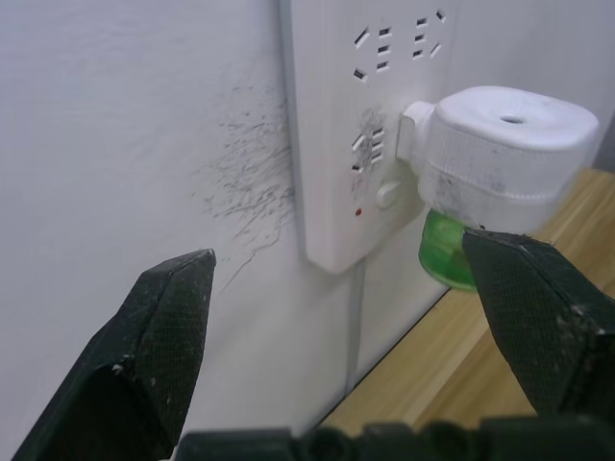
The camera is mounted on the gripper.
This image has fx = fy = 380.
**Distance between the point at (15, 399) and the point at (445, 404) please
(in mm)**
279 mm

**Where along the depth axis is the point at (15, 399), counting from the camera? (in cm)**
13.9 cm

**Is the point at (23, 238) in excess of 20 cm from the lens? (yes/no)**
no

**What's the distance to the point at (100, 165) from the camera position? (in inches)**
4.9 in

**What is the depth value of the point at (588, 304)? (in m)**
0.064 m

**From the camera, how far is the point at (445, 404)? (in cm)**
29.9 cm

